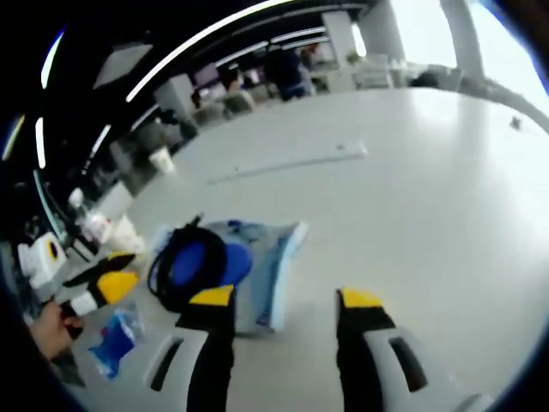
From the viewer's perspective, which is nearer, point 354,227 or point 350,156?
point 354,227

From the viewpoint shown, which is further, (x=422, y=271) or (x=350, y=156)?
(x=350, y=156)

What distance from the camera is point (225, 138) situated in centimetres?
58.1

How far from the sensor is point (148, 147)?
360.2 cm

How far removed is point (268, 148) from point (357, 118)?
22.2 cm

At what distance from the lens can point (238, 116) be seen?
213.0 centimetres

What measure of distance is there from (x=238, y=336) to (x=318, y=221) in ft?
0.447

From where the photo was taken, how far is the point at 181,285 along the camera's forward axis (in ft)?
0.514

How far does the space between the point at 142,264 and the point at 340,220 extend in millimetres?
303

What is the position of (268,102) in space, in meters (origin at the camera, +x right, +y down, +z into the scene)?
(-0.182, -1.423, 2.125)

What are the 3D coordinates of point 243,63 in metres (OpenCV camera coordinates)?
(-0.654, -2.472, 2.318)

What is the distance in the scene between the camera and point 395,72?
1.759 metres

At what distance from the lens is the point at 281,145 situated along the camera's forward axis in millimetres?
362

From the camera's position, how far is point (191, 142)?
2.657 feet

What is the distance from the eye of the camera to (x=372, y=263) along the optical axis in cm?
13.6

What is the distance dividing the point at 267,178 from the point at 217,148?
1.080ft

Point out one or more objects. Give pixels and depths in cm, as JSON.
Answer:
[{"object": "packet", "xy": [257, 266], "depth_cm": 16.4}]

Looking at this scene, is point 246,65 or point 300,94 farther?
point 246,65
